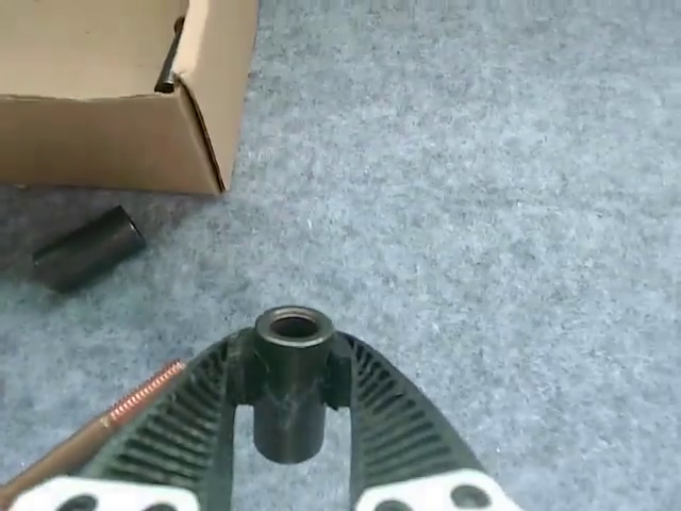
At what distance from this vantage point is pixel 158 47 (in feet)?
0.75

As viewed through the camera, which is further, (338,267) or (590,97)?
(590,97)

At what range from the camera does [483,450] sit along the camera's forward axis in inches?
6.29

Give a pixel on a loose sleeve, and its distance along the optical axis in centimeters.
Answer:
[92,247], 17.1 centimeters

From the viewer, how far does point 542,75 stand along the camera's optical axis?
0.746 feet

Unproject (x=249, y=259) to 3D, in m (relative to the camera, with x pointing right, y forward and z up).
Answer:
(-0.032, 0.185, -0.004)

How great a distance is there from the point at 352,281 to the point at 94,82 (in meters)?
0.15

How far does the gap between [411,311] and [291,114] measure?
0.10m

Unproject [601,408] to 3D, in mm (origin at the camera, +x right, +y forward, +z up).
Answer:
(92, 165, -54)

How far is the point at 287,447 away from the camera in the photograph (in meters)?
0.11

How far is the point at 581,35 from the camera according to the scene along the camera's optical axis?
239mm

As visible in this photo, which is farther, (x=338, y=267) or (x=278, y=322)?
(x=338, y=267)

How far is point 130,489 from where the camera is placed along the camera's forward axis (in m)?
0.07

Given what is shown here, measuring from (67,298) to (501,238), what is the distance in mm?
165

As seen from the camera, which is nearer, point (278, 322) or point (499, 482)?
point (278, 322)

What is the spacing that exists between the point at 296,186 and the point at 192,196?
0.04 m

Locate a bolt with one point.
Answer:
(108, 425)

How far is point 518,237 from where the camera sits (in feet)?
0.63

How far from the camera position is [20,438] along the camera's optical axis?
15.7cm
